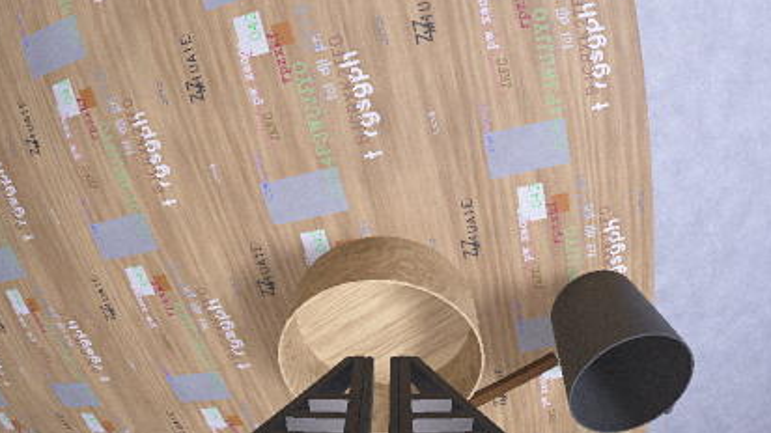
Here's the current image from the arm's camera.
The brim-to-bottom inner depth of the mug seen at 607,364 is 9 cm.
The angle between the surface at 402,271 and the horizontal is 90 deg.
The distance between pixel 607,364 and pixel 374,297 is 21 cm.
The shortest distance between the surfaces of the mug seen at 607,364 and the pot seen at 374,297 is 6 cm.
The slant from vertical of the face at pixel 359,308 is 90 deg.
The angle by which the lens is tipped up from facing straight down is 25 deg.
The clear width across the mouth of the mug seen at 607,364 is 9 cm.
